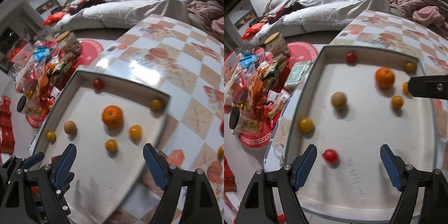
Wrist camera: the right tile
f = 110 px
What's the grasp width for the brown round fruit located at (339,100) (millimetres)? 23 millimetres
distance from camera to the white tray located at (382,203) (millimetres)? 116 millimetres
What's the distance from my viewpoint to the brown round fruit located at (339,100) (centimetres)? 14.8 centimetres
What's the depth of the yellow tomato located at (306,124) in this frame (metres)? 0.146 metres
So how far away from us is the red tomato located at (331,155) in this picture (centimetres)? 13.0 centimetres
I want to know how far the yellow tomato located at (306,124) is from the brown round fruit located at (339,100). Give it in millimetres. 59 millimetres
